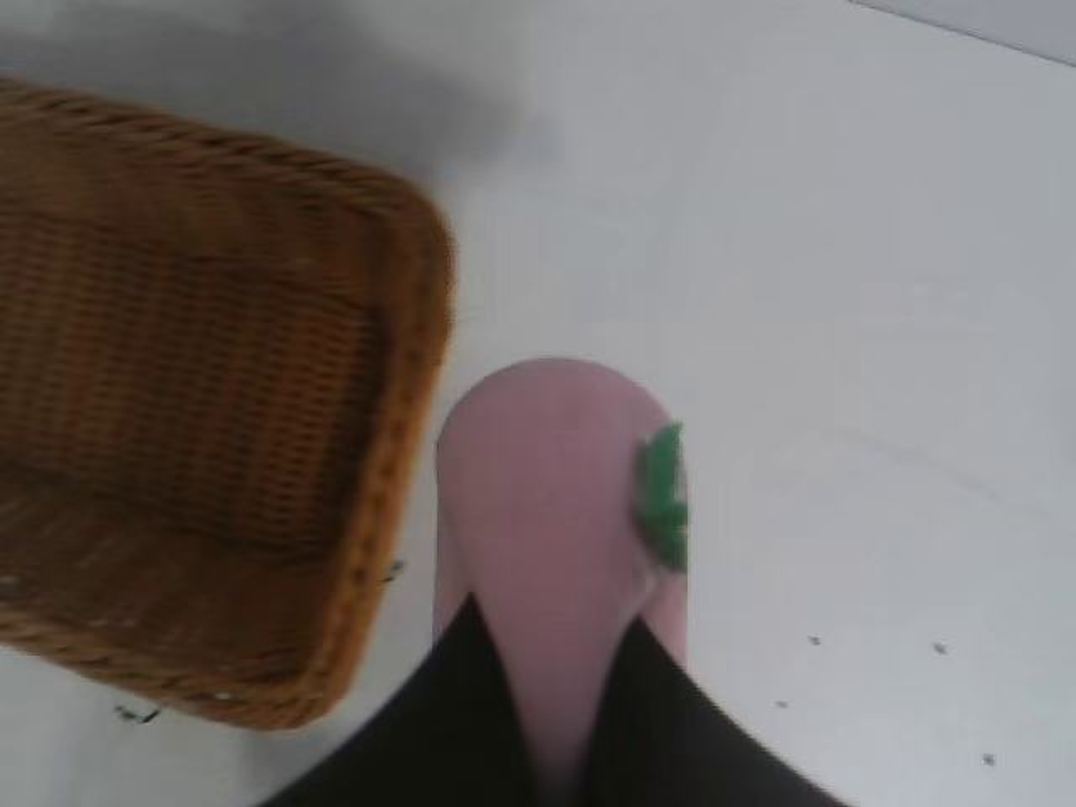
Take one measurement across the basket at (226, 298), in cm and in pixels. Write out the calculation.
True size ≈ 18.3 cm
Edge pixels: (111, 683), (241, 135)
Size in pixels = sqrt((241 - 111)^2 + (683 - 135)^2) = 563 px
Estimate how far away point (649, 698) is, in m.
0.081
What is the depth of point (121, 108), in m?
0.289
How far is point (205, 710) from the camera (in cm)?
27.6
